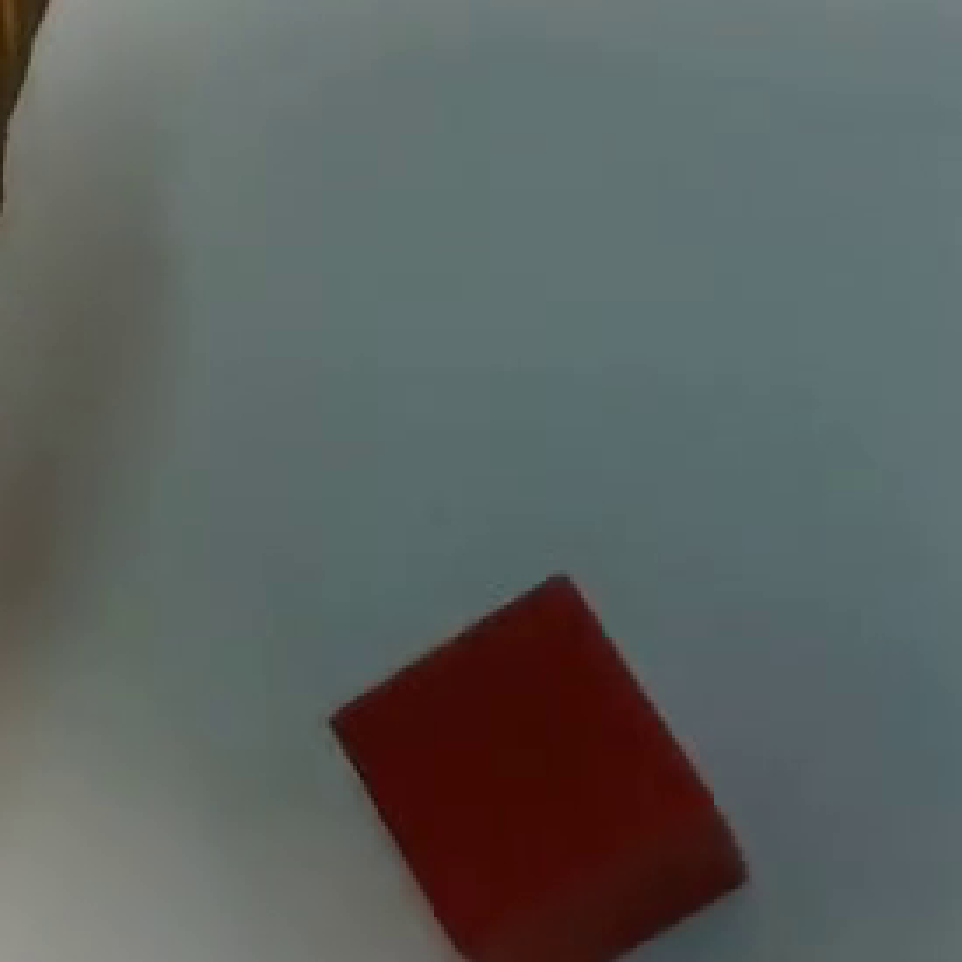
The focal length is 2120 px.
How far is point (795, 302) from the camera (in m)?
0.420
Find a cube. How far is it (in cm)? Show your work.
Location: (554, 823)
Opposite edges: (447, 645), (629, 948)
Size in pixels = sqrt((629 - 447)^2 + (948 - 645)^2) = 353 px
True size: about 6.3 cm
Distance from the camera = focal length * true size / size in pixels = 2120 * 6.3 / 353 = 37.8 cm
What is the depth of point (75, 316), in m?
0.487
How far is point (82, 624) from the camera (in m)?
0.454
